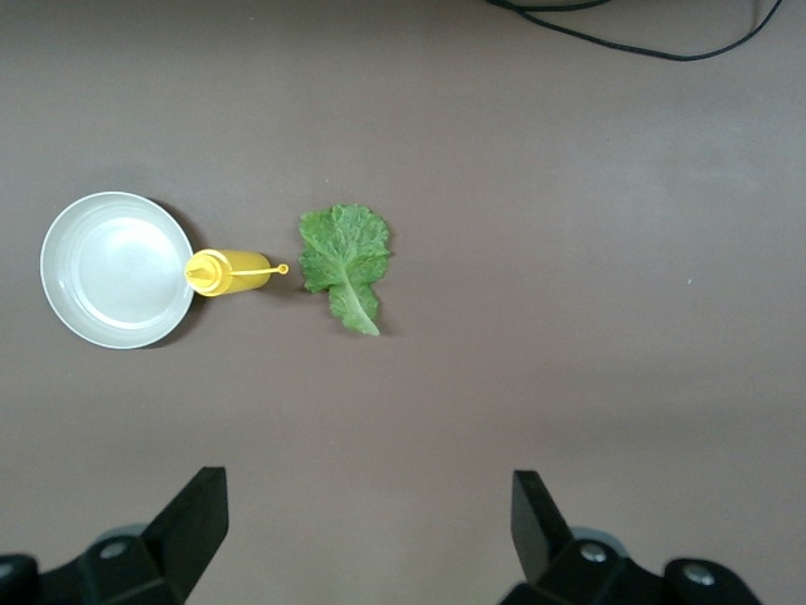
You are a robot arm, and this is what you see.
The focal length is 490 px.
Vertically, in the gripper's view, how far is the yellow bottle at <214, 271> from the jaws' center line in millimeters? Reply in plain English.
Jog 55 millimeters up.

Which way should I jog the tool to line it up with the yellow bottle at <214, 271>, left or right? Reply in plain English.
From what I can see, left.

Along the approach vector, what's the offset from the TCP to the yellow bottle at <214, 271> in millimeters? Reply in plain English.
Around 324 millimeters to go.

